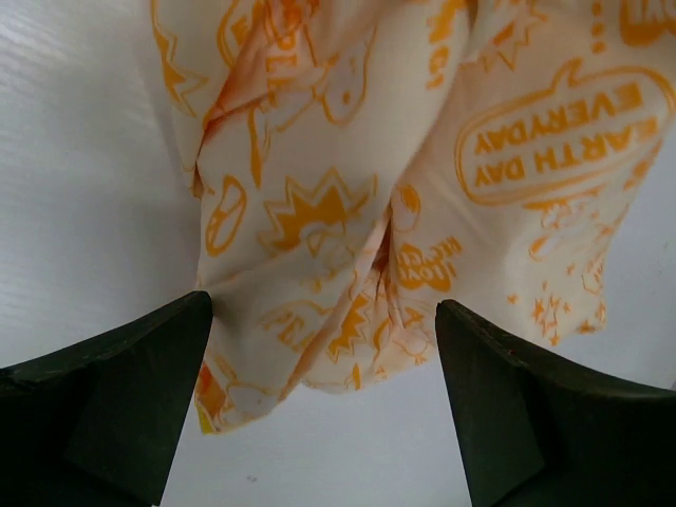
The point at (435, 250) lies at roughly 201 mm from the camera.
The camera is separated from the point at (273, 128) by 136 mm.
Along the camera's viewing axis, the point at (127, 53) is 167 mm out.
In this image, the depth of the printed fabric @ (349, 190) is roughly 130 mm.
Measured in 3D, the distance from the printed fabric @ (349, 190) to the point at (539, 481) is 90 mm.
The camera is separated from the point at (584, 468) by 62 mm.
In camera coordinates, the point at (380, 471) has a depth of 358 mm.
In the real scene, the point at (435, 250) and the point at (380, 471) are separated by 246 mm, point to point.
